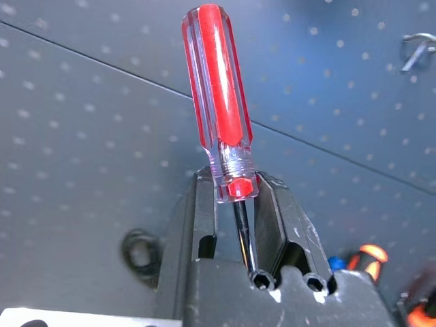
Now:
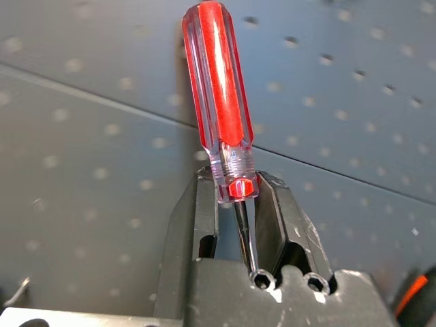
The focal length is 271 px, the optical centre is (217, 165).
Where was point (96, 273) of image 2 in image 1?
hidden
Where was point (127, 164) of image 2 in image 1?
[274, 153]
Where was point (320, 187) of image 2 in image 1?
[398, 181]
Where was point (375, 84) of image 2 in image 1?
out of view
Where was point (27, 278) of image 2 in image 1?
hidden
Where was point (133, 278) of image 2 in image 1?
hidden
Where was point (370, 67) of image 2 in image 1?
out of view
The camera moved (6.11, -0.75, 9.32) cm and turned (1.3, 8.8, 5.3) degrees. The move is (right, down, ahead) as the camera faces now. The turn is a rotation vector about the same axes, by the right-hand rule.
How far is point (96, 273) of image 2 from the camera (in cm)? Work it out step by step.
Match in image 1: hidden, so can't triangulate
Depth ≈ 15.6 cm
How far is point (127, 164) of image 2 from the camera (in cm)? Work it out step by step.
Match in image 1: (274, 153)
Lens distortion: small
With the camera's turn undone = (274, 153) rotated by (-1.3, -8.8, -5.3) degrees = (231, 156)
Parallax in x = 231 − 127 = 104 px
Pixels from centre = 231 − 217 = 14 px
Depth = (focal length × move right − pixels from centre × move ahead) / parallax = (271 × 6.11 − 14 × 9.32) / 104 = (1655.81 − 130.48) / 104 = 1525.33 / 104 = 14.7 cm
